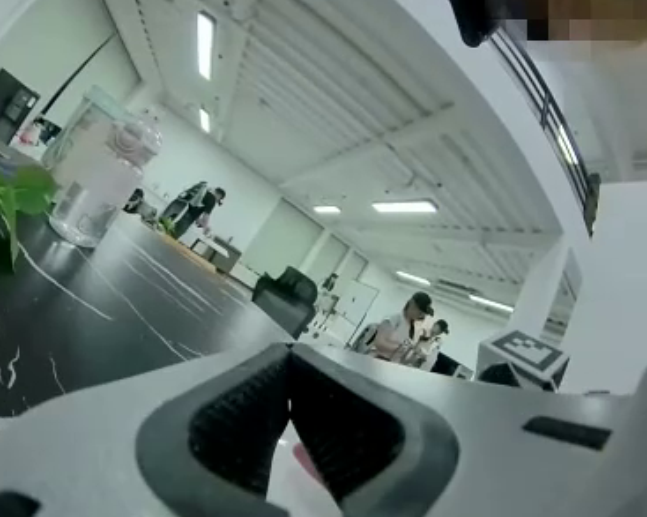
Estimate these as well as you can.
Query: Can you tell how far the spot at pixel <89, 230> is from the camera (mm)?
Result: 251 mm
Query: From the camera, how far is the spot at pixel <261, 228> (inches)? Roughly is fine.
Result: 185 in
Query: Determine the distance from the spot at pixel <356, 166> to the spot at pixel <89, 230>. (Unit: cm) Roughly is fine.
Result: 368 cm
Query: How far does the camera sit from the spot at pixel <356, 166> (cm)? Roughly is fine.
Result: 362 cm
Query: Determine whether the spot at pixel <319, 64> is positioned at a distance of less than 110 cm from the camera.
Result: no
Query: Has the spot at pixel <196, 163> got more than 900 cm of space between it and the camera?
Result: no
